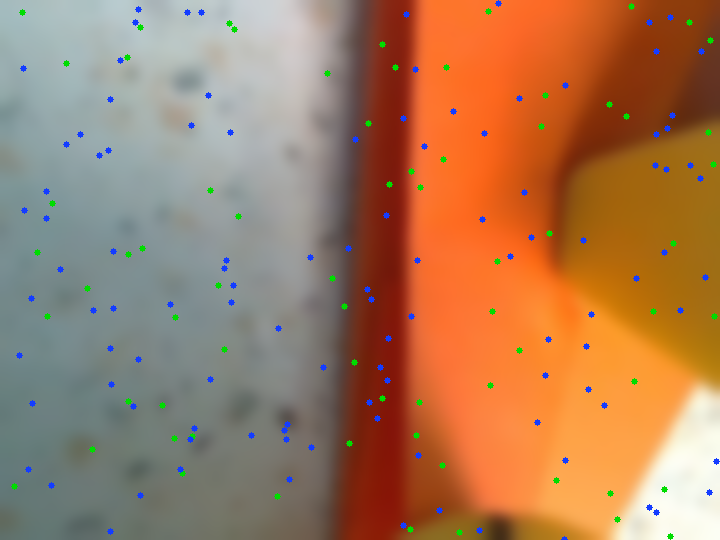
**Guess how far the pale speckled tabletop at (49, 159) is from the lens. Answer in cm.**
~7.4 centimetres.

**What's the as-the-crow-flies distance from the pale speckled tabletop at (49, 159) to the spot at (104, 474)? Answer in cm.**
~2.8 centimetres.

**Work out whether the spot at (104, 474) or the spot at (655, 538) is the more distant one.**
The spot at (655, 538).

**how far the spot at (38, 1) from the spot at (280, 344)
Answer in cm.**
~3.9 centimetres.

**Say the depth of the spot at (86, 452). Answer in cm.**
~8.0 centimetres.

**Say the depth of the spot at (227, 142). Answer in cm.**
~8.4 centimetres.

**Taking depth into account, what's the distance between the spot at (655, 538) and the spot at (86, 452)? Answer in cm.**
~9.9 centimetres.

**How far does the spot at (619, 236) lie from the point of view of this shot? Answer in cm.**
~9.5 centimetres.

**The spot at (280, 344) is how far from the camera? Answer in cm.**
~9.0 centimetres.

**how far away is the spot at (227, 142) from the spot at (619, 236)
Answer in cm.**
~4.4 centimetres.

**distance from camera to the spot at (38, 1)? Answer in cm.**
~7.2 centimetres.

